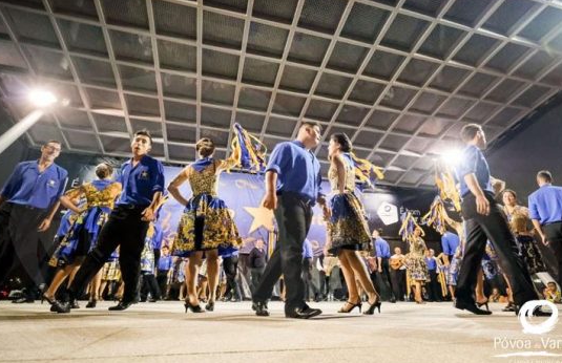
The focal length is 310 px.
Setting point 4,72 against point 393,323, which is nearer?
point 393,323

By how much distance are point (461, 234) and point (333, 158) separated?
14.2 ft

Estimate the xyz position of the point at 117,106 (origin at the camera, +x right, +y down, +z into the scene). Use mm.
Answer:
(-5572, -2561, 10470)

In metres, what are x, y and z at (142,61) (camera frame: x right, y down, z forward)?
(-3.97, -3.45, 8.79)

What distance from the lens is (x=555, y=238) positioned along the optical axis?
187 inches

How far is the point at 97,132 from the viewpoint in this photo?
37.8 feet

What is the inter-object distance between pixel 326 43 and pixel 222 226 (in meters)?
6.76

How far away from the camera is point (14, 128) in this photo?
22.6ft

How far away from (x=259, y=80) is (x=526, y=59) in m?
7.76

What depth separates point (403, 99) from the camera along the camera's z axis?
10.3m

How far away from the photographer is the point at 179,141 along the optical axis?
12563mm

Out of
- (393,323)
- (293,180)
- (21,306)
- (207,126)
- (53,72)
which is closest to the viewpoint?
(393,323)

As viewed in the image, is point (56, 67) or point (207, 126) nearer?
point (56, 67)

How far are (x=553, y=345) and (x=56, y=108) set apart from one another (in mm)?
12736

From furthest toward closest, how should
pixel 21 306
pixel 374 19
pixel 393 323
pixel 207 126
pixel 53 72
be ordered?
1. pixel 207 126
2. pixel 53 72
3. pixel 374 19
4. pixel 21 306
5. pixel 393 323

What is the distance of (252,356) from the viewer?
1001 mm

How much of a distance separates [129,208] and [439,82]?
31.8 feet

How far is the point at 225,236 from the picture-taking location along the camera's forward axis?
11.8 ft

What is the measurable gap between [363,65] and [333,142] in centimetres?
630

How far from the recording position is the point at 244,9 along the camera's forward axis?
7.46 meters

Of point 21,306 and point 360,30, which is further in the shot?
point 360,30

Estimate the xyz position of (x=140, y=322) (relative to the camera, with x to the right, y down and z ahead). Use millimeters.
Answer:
(-966, 969, 2139)

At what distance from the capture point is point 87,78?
9.34 meters
